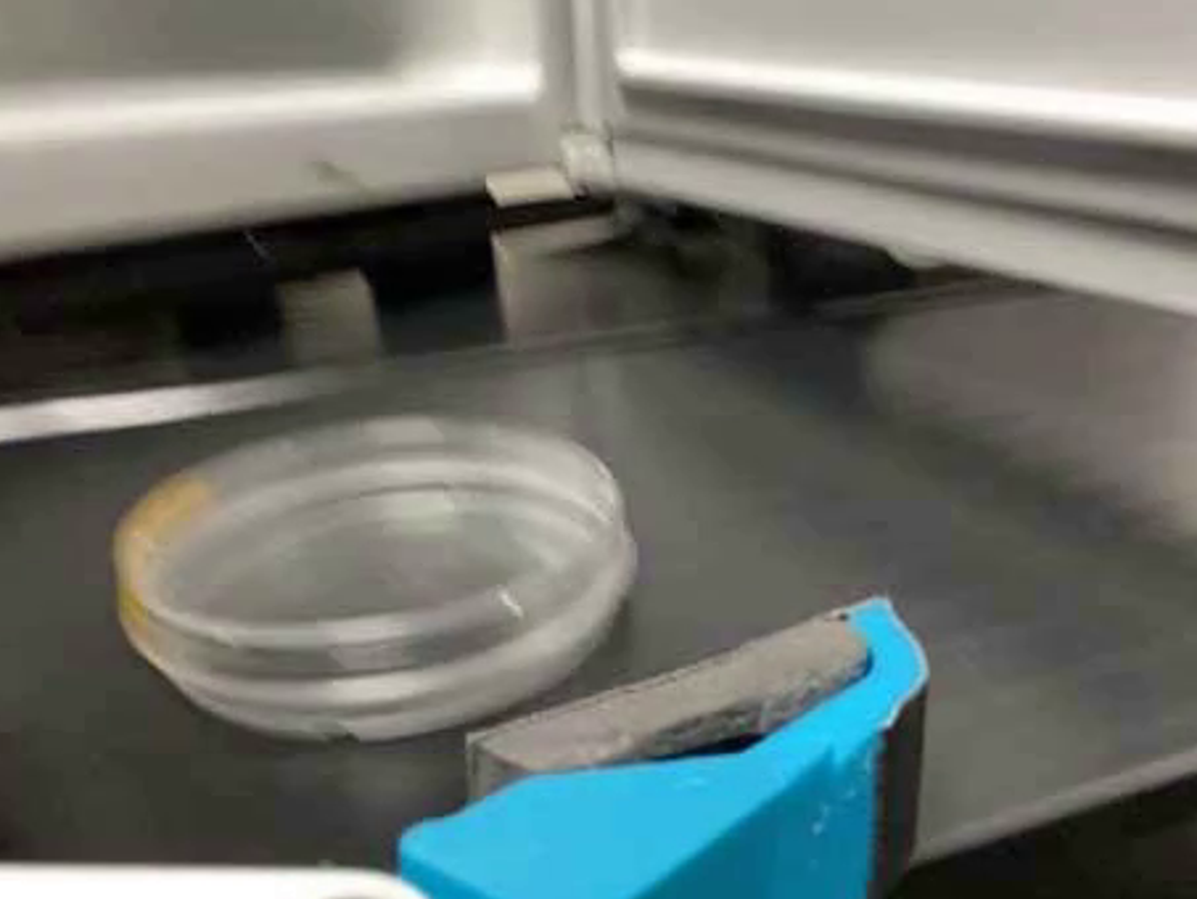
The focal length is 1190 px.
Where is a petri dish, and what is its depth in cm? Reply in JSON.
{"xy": [373, 564], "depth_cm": 25.4}
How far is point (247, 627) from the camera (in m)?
0.200
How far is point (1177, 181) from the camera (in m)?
0.286
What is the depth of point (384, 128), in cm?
45.2
